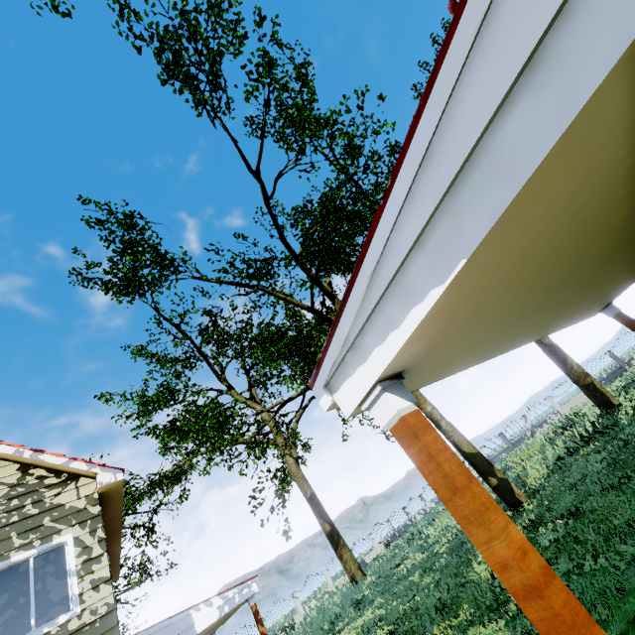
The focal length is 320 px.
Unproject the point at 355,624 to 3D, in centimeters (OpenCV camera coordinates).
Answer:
(162, 1300, 1344)

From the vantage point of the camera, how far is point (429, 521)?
1030 inches

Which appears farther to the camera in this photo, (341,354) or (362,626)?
(362,626)

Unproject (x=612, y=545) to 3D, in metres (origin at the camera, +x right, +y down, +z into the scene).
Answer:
(5.16, 3.98, 5.55)

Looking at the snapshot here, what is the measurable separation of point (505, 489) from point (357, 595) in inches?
510

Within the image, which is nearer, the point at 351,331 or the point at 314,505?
the point at 351,331

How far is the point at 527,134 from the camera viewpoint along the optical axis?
0.97m

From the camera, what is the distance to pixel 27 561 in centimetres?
597

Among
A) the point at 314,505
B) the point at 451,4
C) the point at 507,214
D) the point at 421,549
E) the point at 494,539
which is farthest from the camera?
the point at 314,505

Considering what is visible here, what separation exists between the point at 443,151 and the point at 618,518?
8949mm

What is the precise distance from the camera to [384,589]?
16.1 meters

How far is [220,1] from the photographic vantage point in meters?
11.6

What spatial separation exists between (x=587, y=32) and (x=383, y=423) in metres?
1.53

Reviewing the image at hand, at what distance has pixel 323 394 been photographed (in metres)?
1.82

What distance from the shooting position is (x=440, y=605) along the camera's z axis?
8.21 meters

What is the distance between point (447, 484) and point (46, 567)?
8362mm

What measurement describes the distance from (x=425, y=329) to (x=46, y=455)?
906 cm

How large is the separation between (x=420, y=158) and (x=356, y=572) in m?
28.0

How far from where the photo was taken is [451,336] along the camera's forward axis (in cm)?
171

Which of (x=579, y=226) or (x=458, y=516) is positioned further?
(x=579, y=226)

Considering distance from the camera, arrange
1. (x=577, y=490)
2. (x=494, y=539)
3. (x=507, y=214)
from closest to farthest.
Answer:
(x=507, y=214)
(x=494, y=539)
(x=577, y=490)

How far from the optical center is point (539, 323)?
2928 mm

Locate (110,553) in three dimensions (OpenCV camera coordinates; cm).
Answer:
(-641, 731, 984)
